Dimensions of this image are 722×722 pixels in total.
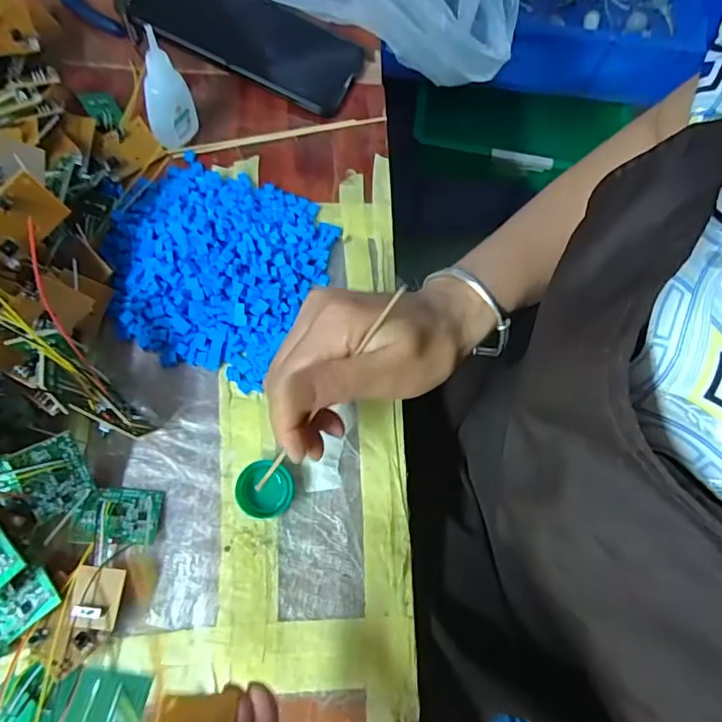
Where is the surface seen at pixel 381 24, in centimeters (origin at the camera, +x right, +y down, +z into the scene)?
(1.7, -28.1, 43.4)

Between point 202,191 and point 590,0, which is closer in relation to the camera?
point 202,191

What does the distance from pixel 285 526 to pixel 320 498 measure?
25 mm

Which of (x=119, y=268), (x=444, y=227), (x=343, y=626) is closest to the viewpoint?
(x=343, y=626)

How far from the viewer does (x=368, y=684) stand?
11.09 inches

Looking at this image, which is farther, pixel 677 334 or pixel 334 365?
pixel 334 365

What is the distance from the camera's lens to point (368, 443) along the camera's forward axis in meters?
0.324

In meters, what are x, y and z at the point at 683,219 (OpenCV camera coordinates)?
(0.114, -0.050, 0.183)

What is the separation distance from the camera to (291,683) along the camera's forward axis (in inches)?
10.93

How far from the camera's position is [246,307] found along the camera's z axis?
1.103 ft

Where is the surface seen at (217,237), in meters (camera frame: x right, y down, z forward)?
(-0.095, -0.082, 0.343)

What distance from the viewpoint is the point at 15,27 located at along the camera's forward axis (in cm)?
38.6

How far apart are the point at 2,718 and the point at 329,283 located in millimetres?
294

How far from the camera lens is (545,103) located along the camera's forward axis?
928 mm

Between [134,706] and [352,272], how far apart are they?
0.268 m

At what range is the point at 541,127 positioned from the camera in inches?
38.54

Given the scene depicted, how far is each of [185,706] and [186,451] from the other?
5.82 inches

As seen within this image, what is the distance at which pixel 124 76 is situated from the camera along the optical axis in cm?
42.8

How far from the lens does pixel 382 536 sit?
0.306m

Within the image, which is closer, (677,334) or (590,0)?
(677,334)

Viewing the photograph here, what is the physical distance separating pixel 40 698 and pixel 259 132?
15.15 inches

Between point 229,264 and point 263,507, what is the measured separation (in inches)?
6.11

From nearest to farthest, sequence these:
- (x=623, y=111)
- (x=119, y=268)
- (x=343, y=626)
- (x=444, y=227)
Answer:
(x=343, y=626)
(x=119, y=268)
(x=623, y=111)
(x=444, y=227)
